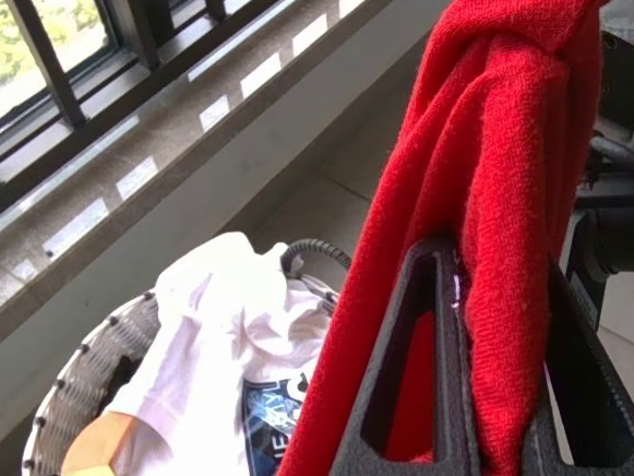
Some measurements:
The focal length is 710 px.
1. Give me the range from the camera to the point at [179, 412]. Use millimeters. Just the number.
705
2. Camera-to-point at [70, 242] range? Use millimeters. Just the number.
898
3. Estimate how far the point at [76, 328] lies from the point at [132, 210] in the physical scene. Use millimeters. Just the number.
172
